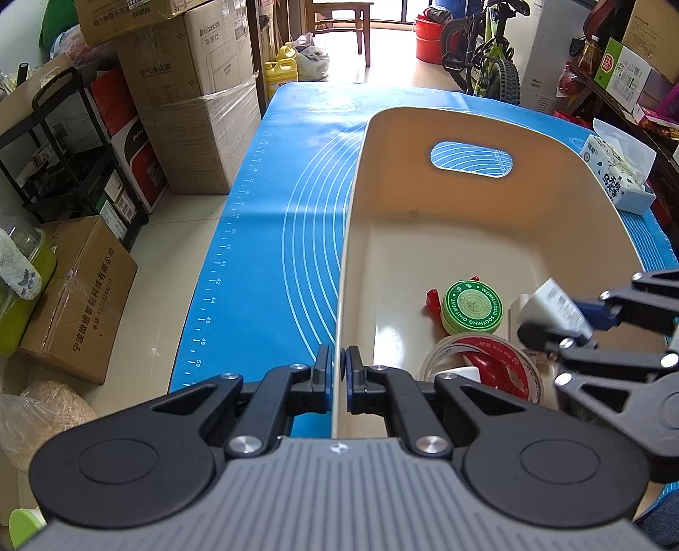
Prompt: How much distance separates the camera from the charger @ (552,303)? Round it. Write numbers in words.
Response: six inches

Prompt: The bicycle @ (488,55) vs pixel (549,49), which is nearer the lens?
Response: the bicycle @ (488,55)

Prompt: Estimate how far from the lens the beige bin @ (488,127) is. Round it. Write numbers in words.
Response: nine inches

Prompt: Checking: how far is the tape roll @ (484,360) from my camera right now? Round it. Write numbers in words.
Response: eight inches

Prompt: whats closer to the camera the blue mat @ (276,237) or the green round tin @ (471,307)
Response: the green round tin

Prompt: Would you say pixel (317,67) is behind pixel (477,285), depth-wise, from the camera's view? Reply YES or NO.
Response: YES

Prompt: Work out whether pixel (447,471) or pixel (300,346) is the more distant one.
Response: pixel (300,346)

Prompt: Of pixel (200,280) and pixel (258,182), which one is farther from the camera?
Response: pixel (258,182)

